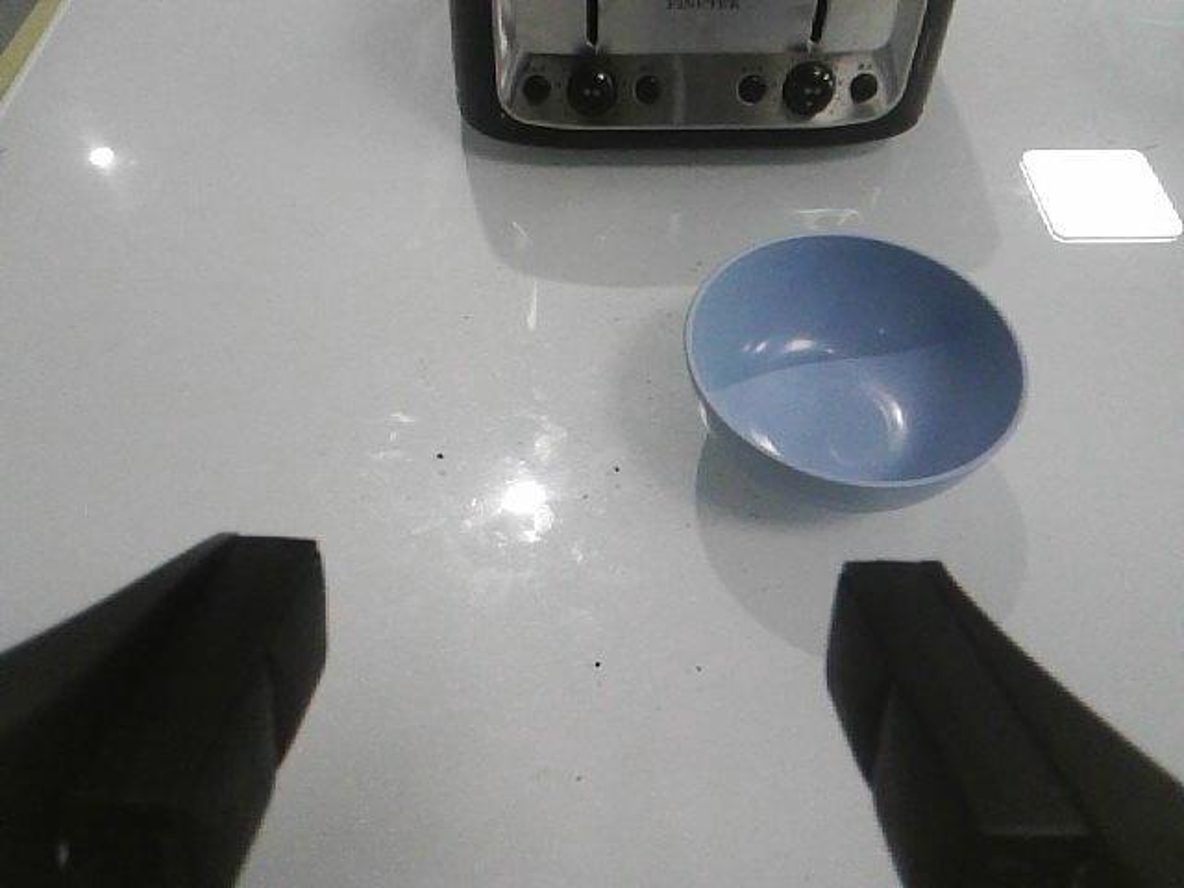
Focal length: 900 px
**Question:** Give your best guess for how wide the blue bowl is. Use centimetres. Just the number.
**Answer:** 13.2

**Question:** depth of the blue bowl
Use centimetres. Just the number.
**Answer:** 42.3

